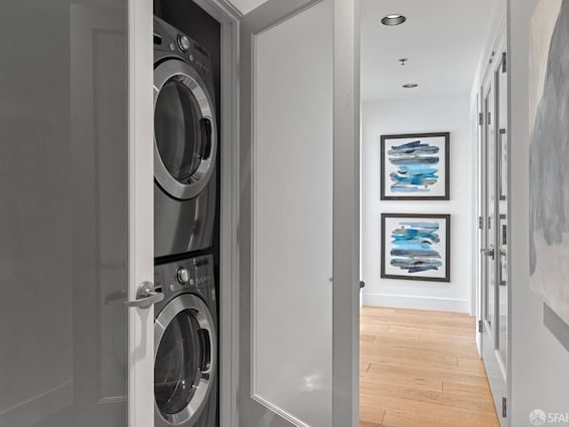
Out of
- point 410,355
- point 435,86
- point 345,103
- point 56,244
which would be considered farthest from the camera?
point 435,86

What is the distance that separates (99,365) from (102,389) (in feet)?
0.25

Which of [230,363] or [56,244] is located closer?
[56,244]

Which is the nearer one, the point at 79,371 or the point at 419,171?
the point at 79,371

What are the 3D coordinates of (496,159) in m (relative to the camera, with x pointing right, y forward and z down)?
(1.42, 2.92, -0.36)

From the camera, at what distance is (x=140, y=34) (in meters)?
1.41

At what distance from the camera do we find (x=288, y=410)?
6.07 feet

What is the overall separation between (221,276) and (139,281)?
64 centimetres

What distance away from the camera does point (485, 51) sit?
342cm

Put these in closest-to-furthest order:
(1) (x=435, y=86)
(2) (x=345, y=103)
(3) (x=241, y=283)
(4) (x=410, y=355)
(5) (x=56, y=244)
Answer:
(5) (x=56, y=244)
(2) (x=345, y=103)
(3) (x=241, y=283)
(4) (x=410, y=355)
(1) (x=435, y=86)

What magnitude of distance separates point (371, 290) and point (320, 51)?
4.42m

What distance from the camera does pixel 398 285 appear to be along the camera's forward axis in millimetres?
5571

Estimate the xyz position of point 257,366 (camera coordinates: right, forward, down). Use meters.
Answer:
(-0.12, 1.98, 0.70)

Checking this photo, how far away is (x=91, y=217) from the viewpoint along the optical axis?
1248 millimetres

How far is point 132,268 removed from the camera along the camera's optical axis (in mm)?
1374

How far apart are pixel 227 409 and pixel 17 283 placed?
4.28ft

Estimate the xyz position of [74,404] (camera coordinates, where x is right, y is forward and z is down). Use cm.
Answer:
(-58, 119, 53)

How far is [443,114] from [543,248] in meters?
4.47

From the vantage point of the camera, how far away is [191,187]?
1803mm

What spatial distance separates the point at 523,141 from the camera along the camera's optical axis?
1.79m

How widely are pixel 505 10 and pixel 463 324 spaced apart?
348 centimetres

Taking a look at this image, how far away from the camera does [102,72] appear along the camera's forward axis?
50.4 inches

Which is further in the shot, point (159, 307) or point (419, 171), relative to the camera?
point (419, 171)
